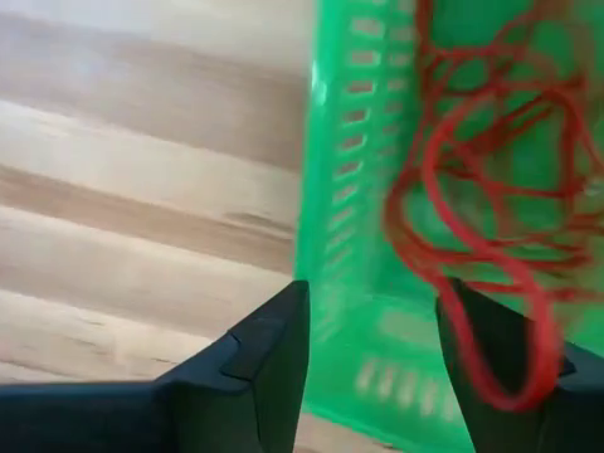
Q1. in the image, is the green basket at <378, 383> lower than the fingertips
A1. yes

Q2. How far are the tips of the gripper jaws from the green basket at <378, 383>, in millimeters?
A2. about 41 mm

